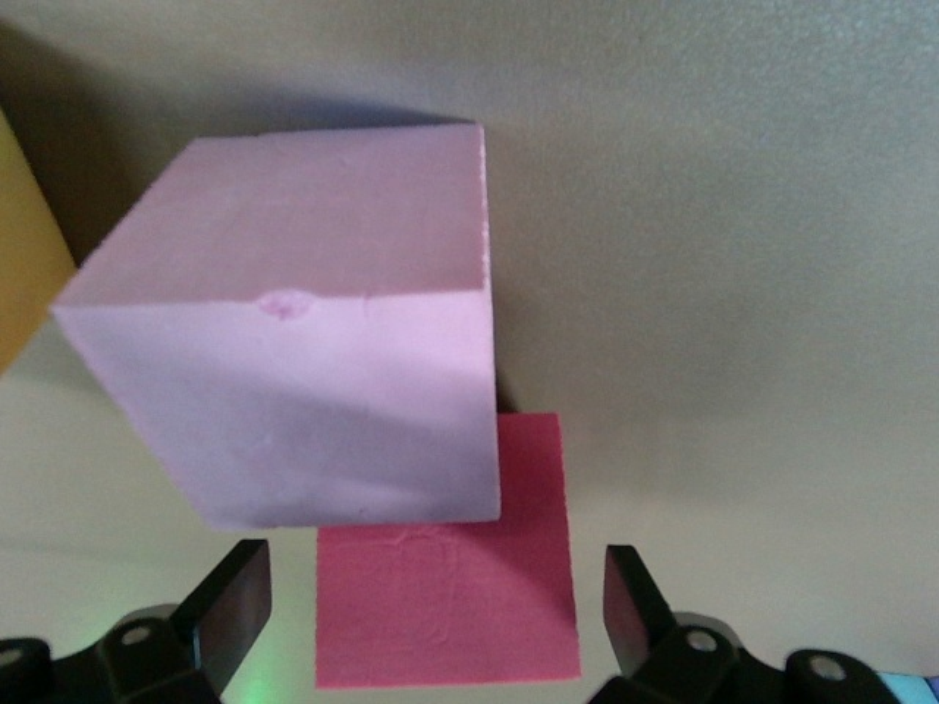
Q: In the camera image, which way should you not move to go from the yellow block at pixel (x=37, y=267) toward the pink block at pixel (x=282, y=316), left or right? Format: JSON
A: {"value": "left"}
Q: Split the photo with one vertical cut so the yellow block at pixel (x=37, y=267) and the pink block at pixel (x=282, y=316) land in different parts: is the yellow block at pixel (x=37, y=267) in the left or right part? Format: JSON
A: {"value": "left"}
